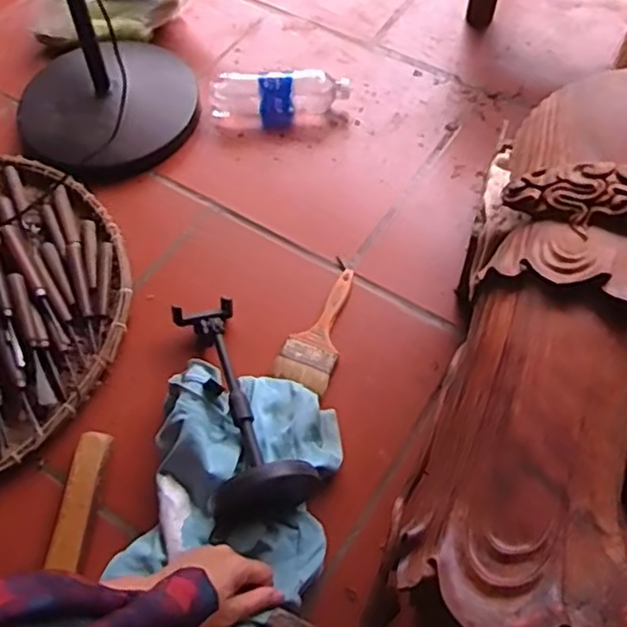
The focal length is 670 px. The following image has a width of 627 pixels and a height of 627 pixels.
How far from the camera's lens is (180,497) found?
69.1 cm

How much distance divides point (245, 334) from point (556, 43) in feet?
2.333

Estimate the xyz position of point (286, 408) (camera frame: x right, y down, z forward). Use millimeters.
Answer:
(-31, 106, 753)

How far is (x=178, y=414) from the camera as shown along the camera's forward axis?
2.314ft

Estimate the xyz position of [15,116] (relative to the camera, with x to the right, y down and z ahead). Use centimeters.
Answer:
(-45.6, -30.3, 102.8)

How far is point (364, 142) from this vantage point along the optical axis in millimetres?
997

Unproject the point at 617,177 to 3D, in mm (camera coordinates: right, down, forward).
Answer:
(281, -126, 619)

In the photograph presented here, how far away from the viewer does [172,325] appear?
2.752ft

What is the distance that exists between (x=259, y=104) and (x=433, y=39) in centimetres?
32.9

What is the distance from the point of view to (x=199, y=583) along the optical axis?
40.2cm

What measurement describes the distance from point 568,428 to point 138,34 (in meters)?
0.909

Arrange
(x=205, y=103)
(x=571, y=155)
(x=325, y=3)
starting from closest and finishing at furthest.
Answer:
(x=571, y=155)
(x=205, y=103)
(x=325, y=3)

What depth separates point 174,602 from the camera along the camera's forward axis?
371 mm

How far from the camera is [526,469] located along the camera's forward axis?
1.749 ft

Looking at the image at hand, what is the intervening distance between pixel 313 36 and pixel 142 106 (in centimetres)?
33.5

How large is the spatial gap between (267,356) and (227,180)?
305 mm

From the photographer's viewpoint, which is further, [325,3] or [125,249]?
[325,3]

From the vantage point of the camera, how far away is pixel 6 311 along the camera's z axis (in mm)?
814

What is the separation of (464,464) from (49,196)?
2.251 ft

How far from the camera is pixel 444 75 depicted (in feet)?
3.469

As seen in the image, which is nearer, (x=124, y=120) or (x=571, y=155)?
(x=571, y=155)

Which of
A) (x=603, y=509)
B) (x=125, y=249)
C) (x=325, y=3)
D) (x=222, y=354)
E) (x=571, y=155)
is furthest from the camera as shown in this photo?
(x=325, y=3)

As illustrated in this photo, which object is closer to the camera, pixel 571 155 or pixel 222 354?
pixel 571 155
